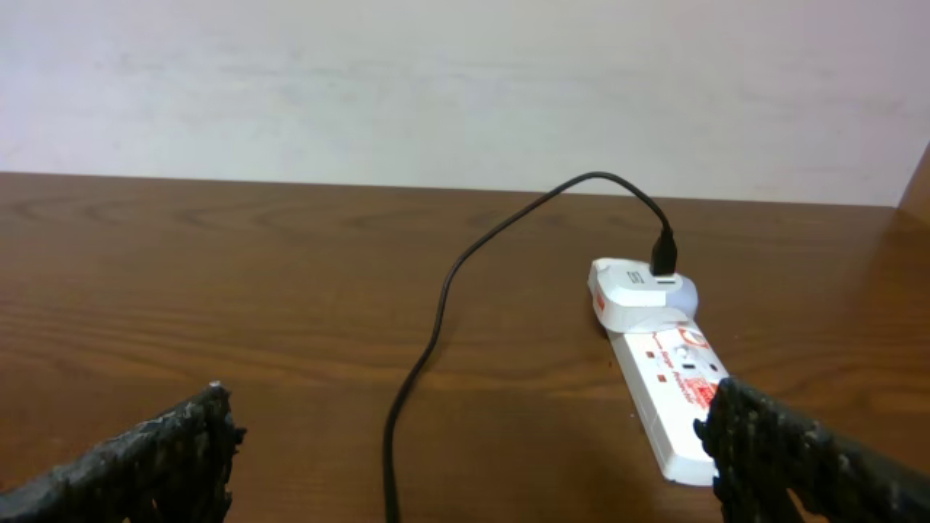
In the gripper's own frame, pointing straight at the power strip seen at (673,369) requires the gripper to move down.
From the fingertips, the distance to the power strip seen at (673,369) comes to 251 millimetres.
